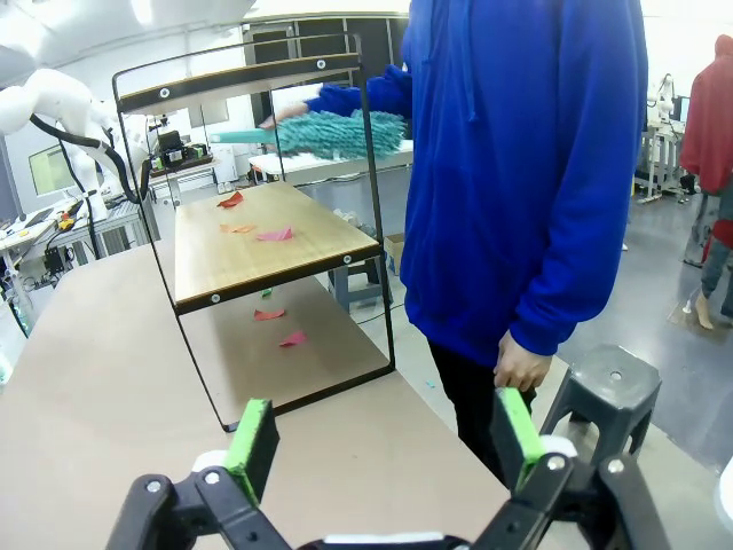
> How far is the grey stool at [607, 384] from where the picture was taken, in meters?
0.955
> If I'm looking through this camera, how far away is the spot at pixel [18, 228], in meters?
1.975
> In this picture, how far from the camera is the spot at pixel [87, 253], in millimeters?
2177
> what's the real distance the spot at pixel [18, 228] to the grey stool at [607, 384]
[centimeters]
316.7
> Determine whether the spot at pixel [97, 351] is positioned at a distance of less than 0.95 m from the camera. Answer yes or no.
yes
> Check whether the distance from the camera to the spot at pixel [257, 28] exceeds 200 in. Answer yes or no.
yes
